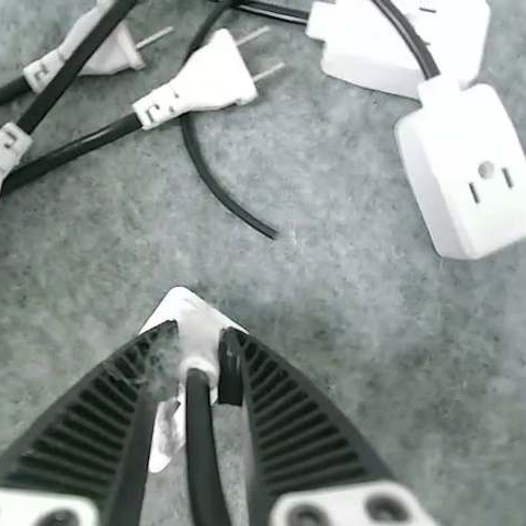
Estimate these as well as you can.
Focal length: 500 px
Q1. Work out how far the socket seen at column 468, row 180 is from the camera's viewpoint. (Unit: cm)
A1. The depth is 15.4 cm.

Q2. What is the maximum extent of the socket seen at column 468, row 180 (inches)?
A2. It's 2.2 in long.

